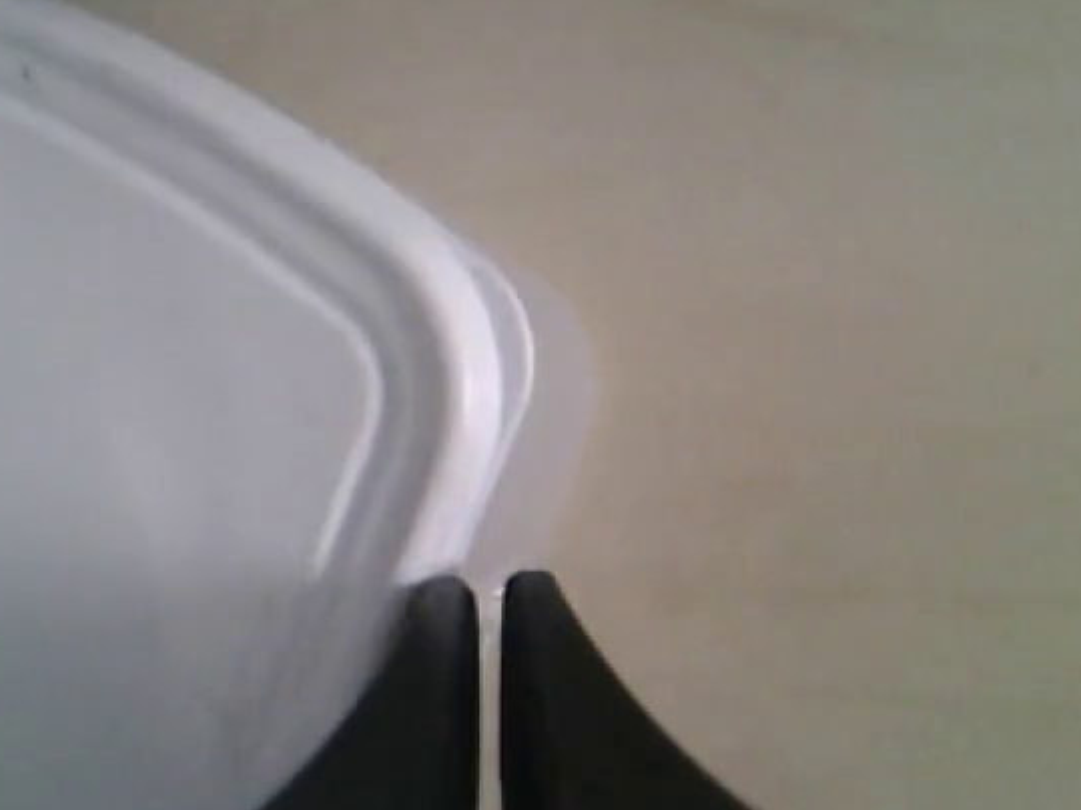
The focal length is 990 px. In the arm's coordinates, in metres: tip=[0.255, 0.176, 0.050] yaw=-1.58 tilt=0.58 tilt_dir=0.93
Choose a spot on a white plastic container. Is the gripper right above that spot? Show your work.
White plastic container: at (189, 395)
Where the gripper would land: (647, 572)
Error right in the picture ≈ -0.089 m
Error up in the picture ≈ 0.029 m
Picture right, in the arm's axes = (cos(yaw), sin(yaw)) = (cos(-1.58), sin(-1.58)) = (-0.009, -1.000)
Picture up, in the arm's axes = (-sin(yaw), cos(yaw)) = (1.000, -0.009)
Move = error right · picture right + error up · picture up = -0.089 · (-0.009, -1.000) + 0.029 · (1.000, -0.009) = (0.030, 0.089) m
Goal = tip + move = (0.255, 0.176) + (0.030, 0.089) = (0.285, 0.265) m
Distance to move = √(0.030² + 0.089²) = 0.094 m
Lined up (within 0.02 m)? 0.094 ≥ 0.02, so no
